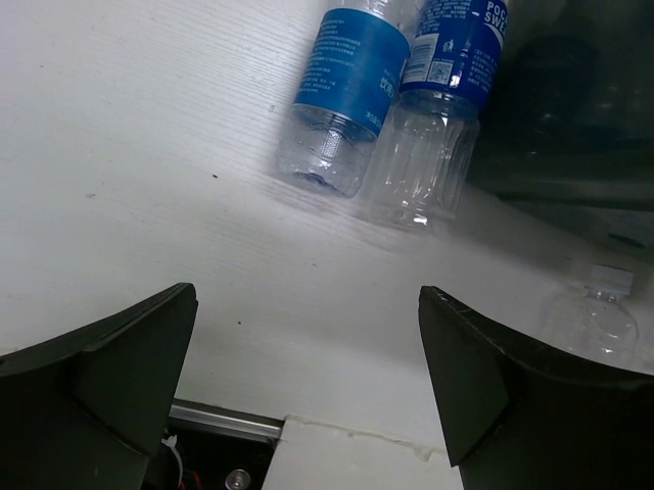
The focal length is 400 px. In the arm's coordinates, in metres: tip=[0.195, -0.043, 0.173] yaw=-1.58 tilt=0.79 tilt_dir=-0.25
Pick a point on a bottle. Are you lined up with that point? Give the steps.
Bottle: at (362, 50)
Spot straight below the gripper: (263, 245)
Error right in the image ≈ 0.055 m
Error up in the image ≈ 0.126 m
Image right, in the arm's axes = (cos(yaw), sin(yaw)) = (cos(-1.58), sin(-1.58)) = (-0.009, -1.000)
Image up, in the arm's axes = (-sin(yaw), cos(yaw)) = (1.000, -0.009)
Move = error right * image right + error up * image up = 0.055 * (-0.009, -1.000) + 0.126 * (1.000, -0.009) = (0.126, -0.056) m
New position = tip + move = (0.195, -0.043) + (0.126, -0.056) = (0.321, -0.099) m
Distance to move = sqrt(0.126^2 + (-0.056)^2) = 0.138 m
Lined up (within 0.02 m)? 0.138 >= 0.02, so no
